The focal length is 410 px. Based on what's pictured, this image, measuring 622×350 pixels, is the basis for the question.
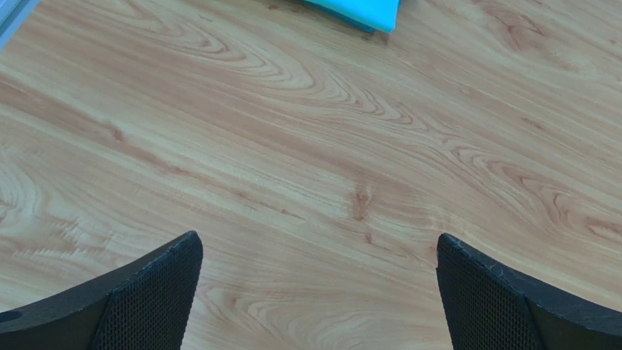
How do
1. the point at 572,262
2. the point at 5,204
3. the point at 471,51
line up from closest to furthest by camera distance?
the point at 5,204, the point at 572,262, the point at 471,51

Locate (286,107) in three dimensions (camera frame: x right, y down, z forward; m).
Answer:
(-0.022, -0.061, 0.374)

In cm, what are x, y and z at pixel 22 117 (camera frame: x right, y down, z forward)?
(-22.7, -4.5, 32.5)

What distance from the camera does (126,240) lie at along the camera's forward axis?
0.311m

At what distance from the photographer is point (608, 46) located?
485mm

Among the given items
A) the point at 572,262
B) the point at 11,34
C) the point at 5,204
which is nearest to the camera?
the point at 5,204

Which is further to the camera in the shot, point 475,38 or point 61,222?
point 475,38

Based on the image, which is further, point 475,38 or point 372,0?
point 475,38

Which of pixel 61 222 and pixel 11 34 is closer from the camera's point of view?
pixel 61 222

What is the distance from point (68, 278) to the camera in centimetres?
29.5

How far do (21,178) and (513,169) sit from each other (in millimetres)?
431

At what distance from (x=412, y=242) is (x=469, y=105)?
6.36 inches

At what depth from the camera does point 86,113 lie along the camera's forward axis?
336 millimetres

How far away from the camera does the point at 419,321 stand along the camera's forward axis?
13.17 inches

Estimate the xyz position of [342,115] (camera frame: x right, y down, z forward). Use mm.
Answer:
(29, -55, 383)

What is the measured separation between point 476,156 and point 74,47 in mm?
377

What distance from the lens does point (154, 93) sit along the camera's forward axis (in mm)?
353

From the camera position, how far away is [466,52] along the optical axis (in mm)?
437

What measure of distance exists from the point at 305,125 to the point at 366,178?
7.3 centimetres

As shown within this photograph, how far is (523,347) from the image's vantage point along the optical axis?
0.275 ft

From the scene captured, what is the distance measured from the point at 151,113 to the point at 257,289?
0.562ft

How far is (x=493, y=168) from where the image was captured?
1.305ft

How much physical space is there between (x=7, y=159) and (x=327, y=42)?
0.289 m
